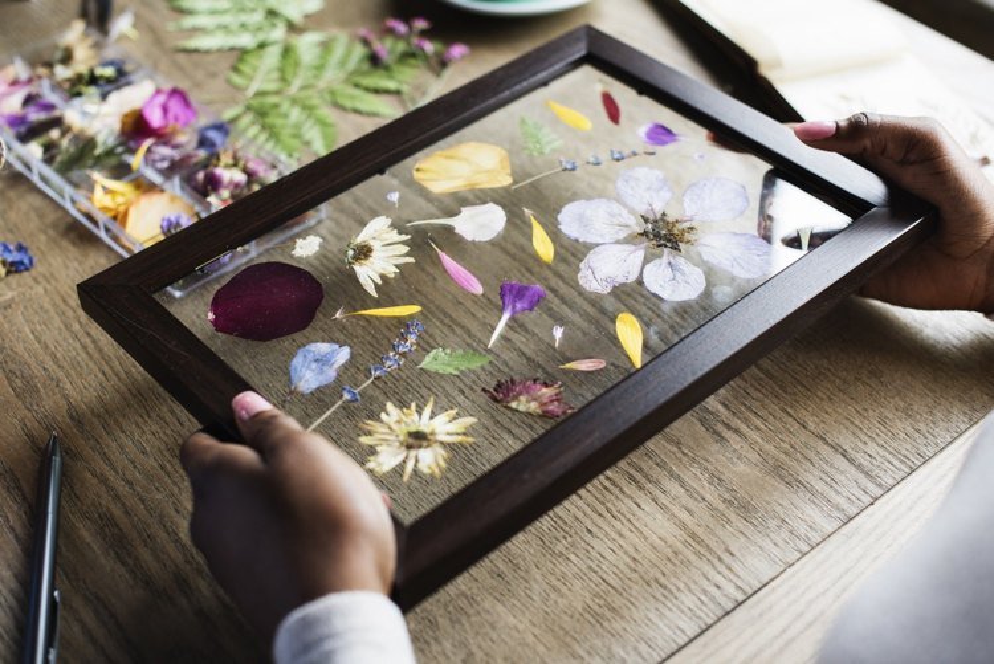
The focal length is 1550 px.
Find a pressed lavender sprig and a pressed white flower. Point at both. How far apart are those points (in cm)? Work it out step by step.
Pressed lavender sprig: at (381, 367), depth ≈ 58.4 cm
Pressed white flower: at (663, 236), depth ≈ 63.6 cm
Difference in the image plane ≈ 12.3 cm
Depth difference = 63.6 - 58.4 = 5.2 cm
Distance = √(difference in the image plane² + depth difference²) = √(12.3² + 5.2²) = 13.4 cm
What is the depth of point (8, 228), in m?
0.70
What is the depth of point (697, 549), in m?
0.58
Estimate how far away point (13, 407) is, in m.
0.62
